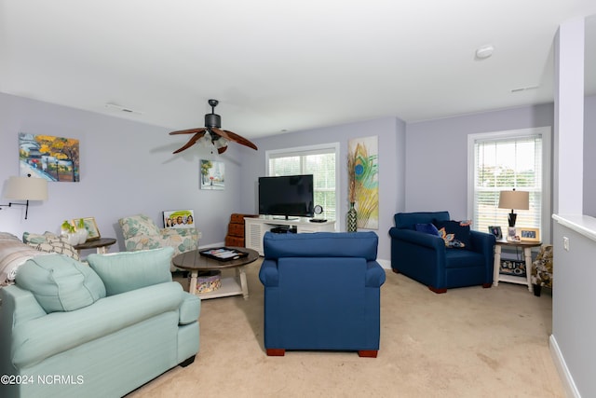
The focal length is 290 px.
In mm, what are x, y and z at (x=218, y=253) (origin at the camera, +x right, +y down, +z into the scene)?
(-928, 630, 3354)

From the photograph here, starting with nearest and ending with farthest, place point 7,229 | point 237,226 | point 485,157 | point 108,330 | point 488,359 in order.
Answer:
point 108,330 → point 488,359 → point 7,229 → point 485,157 → point 237,226

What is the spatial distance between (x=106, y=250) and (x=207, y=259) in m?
1.81

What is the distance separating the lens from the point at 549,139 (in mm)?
3713

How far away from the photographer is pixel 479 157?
4.24 meters

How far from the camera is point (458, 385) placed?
5.85 ft

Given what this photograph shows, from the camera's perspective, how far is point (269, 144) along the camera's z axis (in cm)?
586

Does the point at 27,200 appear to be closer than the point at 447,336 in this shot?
No

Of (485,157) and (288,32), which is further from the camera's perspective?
(485,157)

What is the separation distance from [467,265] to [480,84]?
2069mm

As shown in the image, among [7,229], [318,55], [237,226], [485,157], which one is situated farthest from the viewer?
[237,226]

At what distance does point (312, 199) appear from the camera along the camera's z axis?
4824mm

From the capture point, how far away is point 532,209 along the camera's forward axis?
3916 millimetres

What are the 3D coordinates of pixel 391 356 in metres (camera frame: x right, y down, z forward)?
(0.68, 1.14, 2.09)

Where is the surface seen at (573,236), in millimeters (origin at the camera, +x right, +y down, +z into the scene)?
(1618, 219, 1691)

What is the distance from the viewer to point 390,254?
176 inches

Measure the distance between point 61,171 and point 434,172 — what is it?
5.32 m

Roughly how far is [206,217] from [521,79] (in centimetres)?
517

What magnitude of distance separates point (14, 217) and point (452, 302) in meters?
5.14

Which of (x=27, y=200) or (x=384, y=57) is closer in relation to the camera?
(x=384, y=57)

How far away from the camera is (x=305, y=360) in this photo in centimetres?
204

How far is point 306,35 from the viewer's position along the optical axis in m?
2.16

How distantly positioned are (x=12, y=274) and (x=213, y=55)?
2.06m
